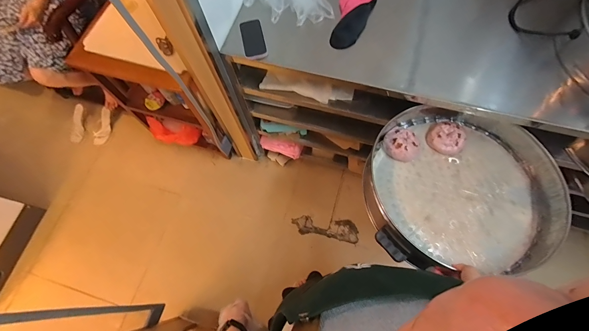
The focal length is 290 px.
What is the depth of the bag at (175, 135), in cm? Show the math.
Edges: (148, 125), (201, 135)
Actual size ≈ 29.9 cm
Size in the image = √((201 − 148)² + (135 − 125)²) = 54 px
Depth = focal length × actual size ÷ size in the image = 290 × 29.9 ÷ 54 = 160.6 cm
